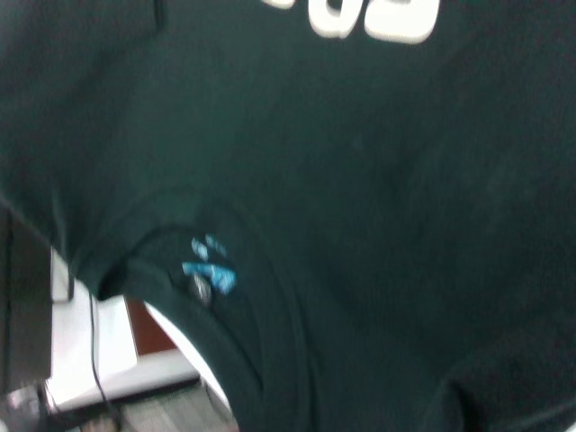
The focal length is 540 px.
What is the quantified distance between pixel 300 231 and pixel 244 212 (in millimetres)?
39

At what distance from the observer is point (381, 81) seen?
0.24 m

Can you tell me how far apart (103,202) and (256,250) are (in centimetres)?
13.3

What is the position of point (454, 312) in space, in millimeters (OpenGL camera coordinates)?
(66, -39, -223)

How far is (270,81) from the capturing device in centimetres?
27.9

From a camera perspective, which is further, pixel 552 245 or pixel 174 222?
pixel 174 222

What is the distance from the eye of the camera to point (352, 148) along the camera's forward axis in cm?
25.1

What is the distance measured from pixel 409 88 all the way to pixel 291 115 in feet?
0.21

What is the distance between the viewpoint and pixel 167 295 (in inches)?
12.81

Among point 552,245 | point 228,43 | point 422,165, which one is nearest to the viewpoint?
point 552,245

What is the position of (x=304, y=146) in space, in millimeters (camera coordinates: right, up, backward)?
(5, 35, -268)

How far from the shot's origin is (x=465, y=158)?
0.22 m

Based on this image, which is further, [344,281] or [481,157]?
[344,281]

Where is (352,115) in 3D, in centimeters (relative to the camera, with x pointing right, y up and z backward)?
(2.7, 4.6, -24.9)

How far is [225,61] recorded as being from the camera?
0.30 meters

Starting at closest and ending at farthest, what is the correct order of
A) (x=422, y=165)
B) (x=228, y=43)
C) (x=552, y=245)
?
1. (x=552, y=245)
2. (x=422, y=165)
3. (x=228, y=43)

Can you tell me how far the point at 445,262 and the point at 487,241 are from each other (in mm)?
20

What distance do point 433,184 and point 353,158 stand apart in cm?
4.1

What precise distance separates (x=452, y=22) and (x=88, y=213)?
0.870 ft

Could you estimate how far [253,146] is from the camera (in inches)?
11.36

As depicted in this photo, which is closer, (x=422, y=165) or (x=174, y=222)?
(x=422, y=165)

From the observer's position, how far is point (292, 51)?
270mm

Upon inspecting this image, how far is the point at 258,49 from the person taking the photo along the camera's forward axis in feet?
0.93
